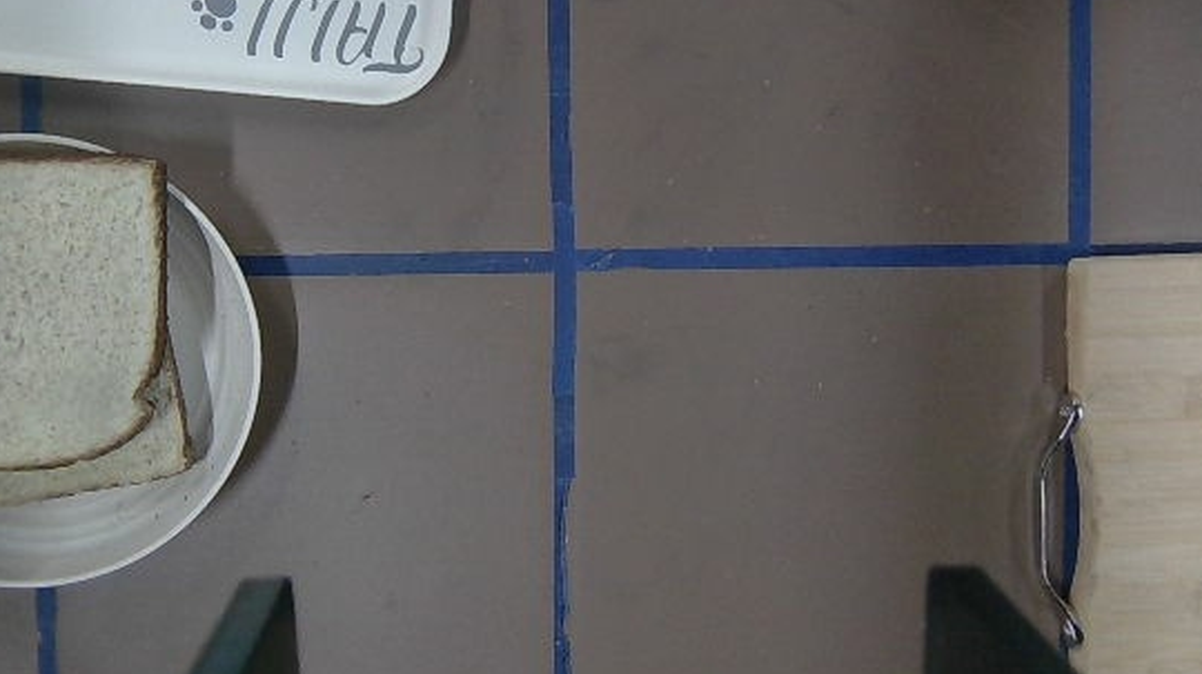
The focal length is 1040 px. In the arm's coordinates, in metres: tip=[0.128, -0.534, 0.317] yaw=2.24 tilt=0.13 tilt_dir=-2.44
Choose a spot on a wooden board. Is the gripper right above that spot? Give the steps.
Wooden board: at (1149, 316)
Spot straight below the gripper: (560, 359)
Error right in the picture ≈ 0.263 m
Error up in the picture ≈ 0.014 m
Picture right, in the arm's axes = (cos(yaw), sin(yaw)) = (cos(2.24), sin(2.24)) = (-0.620, 0.784)
Picture up, in the arm's axes = (-sin(yaw), cos(yaw)) = (-0.784, -0.620)
Move = error right × picture right + error up × picture up = 0.263 × (-0.620, 0.784) + 0.014 × (-0.784, -0.620) = (-0.174, 0.198) m
Target = tip + move = (0.128, -0.534) + (-0.174, 0.198) = (-0.046, -0.336) m
Distance to move = √((-0.174)² + 0.198²) = 0.264 m
Lined up (within 0.02 m)? 0.264 ≥ 0.02, so no
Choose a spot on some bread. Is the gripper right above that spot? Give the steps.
Bread: at (30, 261)
Spot straight below the gripper: (560, 359)
Error right in the picture ≈ -0.220 m
Error up in the picture ≈ 0.052 m
Picture right, in the arm's axes = (cos(yaw), sin(yaw)) = (cos(2.24), sin(2.24)) = (-0.620, 0.784)
Picture up, in the arm's axes = (-sin(yaw), cos(yaw)) = (-0.784, -0.620)
Move = error right × picture right + error up × picture up = -0.220 × (-0.620, 0.784) + 0.052 × (-0.784, -0.620) = (0.096, -0.205) m
Target = tip + move = (0.128, -0.534) + (0.096, -0.205) = (0.224, -0.739) m
Distance to move = √(0.096² + (-0.205)²) = 0.226 m
Lined up (within 0.02 m)? 0.226 ≥ 0.02, so no
